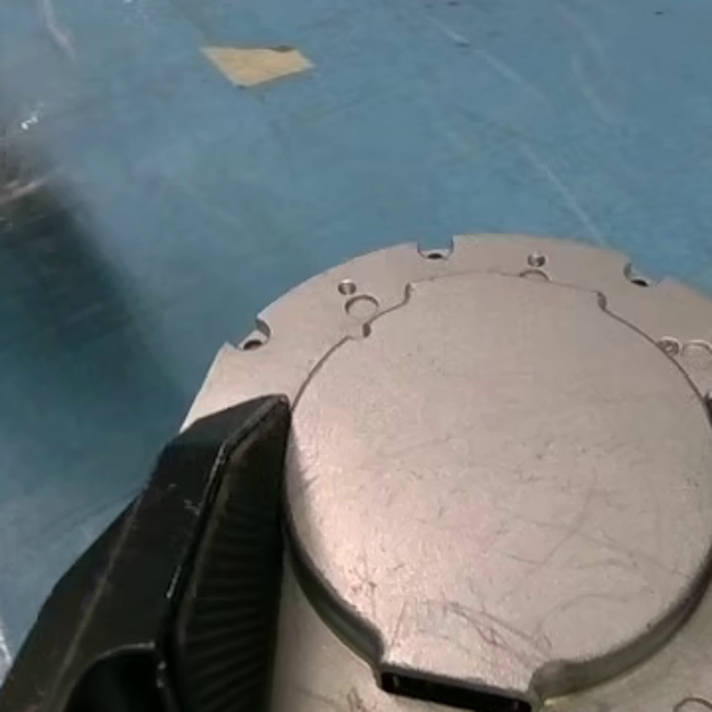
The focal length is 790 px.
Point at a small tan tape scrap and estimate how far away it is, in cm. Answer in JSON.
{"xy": [248, 66], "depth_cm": 24.0}
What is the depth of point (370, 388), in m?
0.101
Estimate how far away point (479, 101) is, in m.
0.226
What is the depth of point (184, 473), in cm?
7.7
